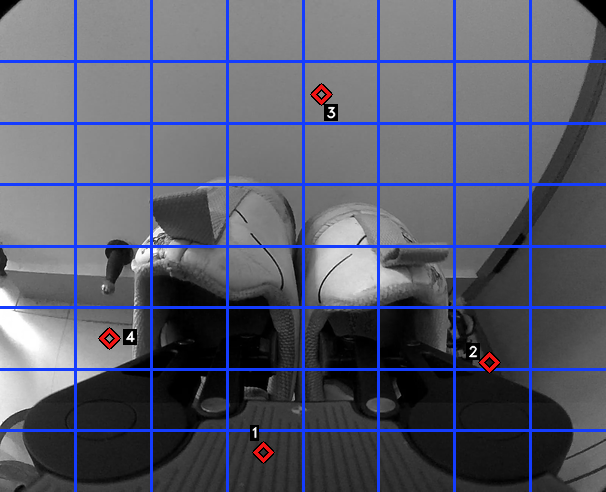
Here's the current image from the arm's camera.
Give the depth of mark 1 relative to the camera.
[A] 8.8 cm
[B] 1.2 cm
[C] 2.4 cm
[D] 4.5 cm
D
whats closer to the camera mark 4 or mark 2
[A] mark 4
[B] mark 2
A
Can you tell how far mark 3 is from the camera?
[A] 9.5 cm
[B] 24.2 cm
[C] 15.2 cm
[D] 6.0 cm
B
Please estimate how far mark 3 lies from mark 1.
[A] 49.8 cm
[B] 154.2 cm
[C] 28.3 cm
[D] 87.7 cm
C
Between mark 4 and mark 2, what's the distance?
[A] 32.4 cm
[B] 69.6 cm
B
